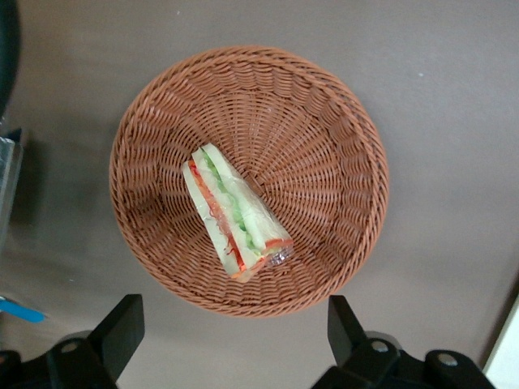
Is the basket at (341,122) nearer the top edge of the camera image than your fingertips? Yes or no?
Yes.
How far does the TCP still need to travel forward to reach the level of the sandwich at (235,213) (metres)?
0.134 m.
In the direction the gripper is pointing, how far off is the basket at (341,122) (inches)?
6.5 in.
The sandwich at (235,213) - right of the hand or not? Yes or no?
No.
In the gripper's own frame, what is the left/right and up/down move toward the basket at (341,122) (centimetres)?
9.2 cm right / 10.2 cm up.
